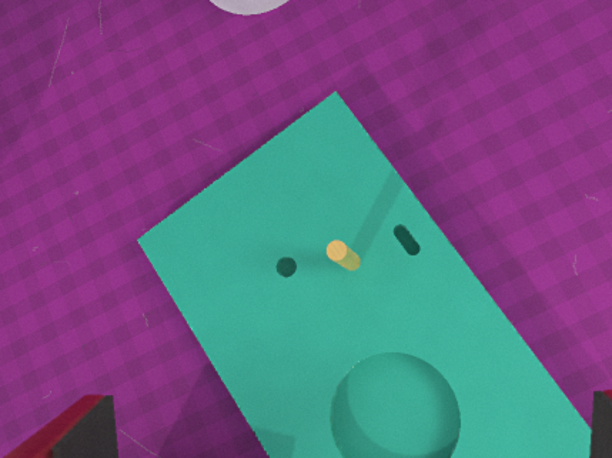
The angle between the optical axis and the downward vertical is 17°.
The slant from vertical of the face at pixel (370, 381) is 90°.
